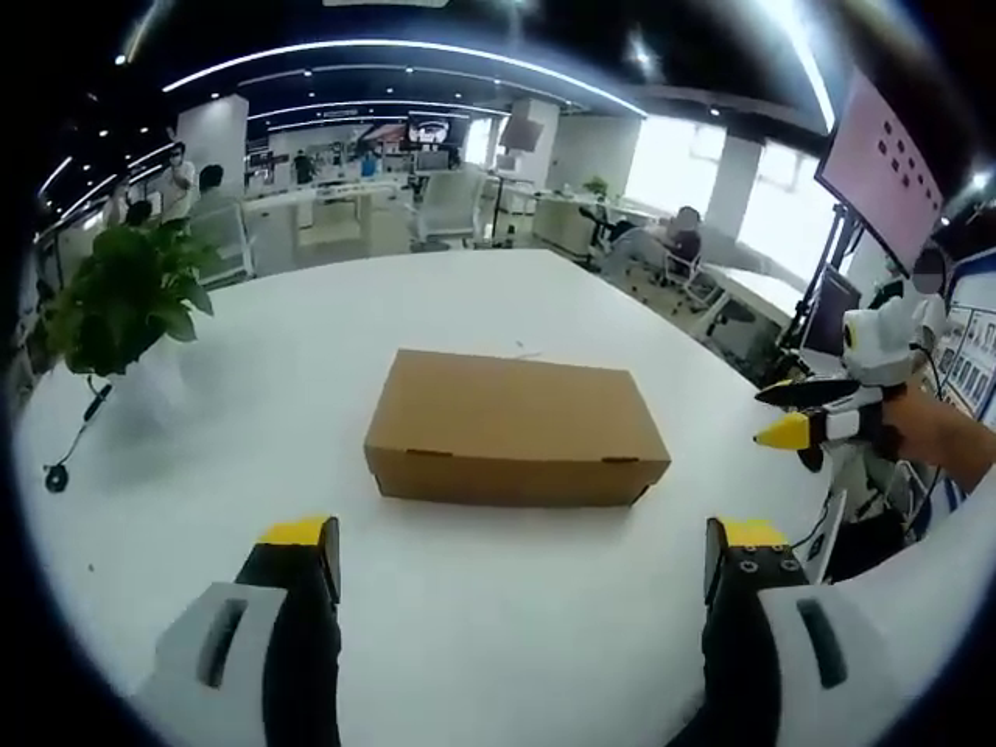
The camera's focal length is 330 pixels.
I'm about to grab the box at [469, 428]. How wide is it, in inches?
about 6.6 inches
Give the depth of the box at [469, 428] relative to the camera. I need it in inches.
about 12.0 inches
